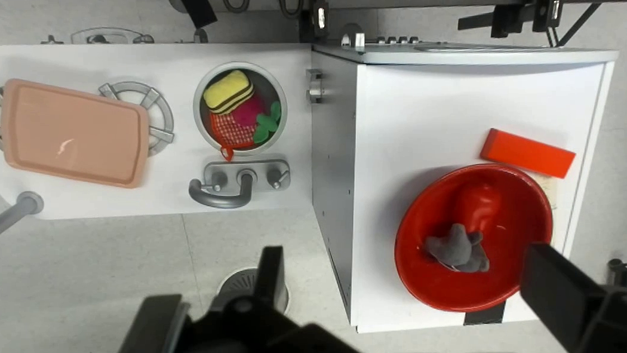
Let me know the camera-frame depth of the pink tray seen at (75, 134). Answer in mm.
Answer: It's 739 mm away.
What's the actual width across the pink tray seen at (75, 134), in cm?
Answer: 15.3 cm, roughly.
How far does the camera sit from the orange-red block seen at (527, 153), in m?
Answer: The depth is 0.447 m.
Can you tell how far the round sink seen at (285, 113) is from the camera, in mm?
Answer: It's roughly 798 mm from the lens.
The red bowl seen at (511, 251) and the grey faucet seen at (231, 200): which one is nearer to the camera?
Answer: The red bowl is closer to the camera.
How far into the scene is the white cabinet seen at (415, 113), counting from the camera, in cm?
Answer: Looks like 43.0 cm.
